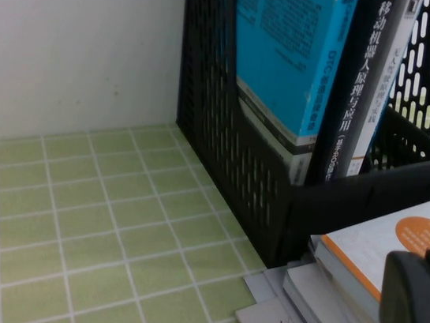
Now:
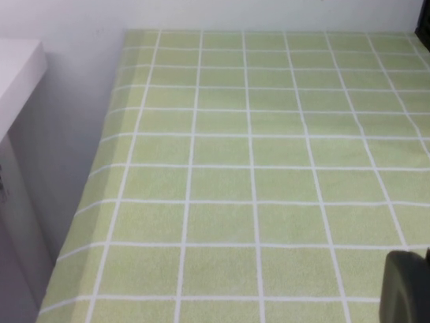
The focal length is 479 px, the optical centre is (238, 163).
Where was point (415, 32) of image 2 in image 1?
[176, 122]
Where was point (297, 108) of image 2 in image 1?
[55, 236]
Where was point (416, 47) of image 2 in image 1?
[177, 140]
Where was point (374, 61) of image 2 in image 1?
[137, 161]
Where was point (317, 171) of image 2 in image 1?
[76, 318]
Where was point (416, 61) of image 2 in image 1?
[178, 156]
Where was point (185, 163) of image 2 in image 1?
out of view
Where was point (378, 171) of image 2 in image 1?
[139, 302]
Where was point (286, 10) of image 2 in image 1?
[40, 116]
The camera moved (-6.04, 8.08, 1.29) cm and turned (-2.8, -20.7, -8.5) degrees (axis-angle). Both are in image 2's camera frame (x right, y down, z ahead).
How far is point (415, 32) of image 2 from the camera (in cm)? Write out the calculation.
Same point in image 1: (176, 122)
Lens distortion: small
Without the rotation = (176, 122) rotated by (2.8, 20.7, 8.5) degrees = (360, 101)
Disparity in y = 101 - 32 = 69 px
Pixels from centre = 101 - 163 = -62 px
Depth = (focal length × move down - pixels from centre × move ahead) / disparity = (479 × 8.08 - (-62) × 1.29) / 69 = (3870.32 - (-79.98)) / 69 = 3950.3 / 69 = 57.3 cm
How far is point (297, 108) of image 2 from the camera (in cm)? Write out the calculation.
Same point in image 1: (55, 236)
Lens distortion: small
Without the rotation = (55, 236) rotated by (2.8, 20.7, 8.5) degrees = (230, 194)
Disparity in y = 194 - 108 = 86 px
Pixels from centre = 194 - 163 = 31 px
Depth = (focal length × move down - pixels from centre × move ahead) / disparity = (479 × 8.08 - 31 × 1.29) / 86 = (3870.32 - 39.99) / 86 = 3830.33 / 86 = 44.5 cm
